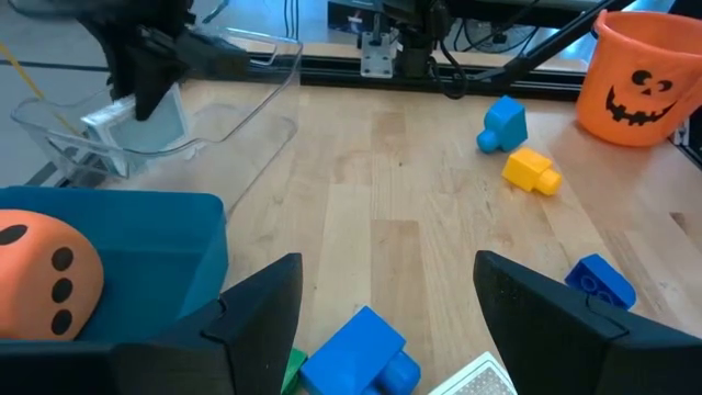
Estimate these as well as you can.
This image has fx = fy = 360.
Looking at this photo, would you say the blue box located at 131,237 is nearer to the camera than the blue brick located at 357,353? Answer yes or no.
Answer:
No.
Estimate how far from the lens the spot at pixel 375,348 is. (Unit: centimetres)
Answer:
23.6 centimetres.
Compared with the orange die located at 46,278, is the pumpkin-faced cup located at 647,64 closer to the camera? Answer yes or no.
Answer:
No.
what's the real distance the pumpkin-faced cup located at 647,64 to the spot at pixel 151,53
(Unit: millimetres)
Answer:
501 millimetres.
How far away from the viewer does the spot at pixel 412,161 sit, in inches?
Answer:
17.1 inches.
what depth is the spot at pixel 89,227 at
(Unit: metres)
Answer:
0.304 metres.
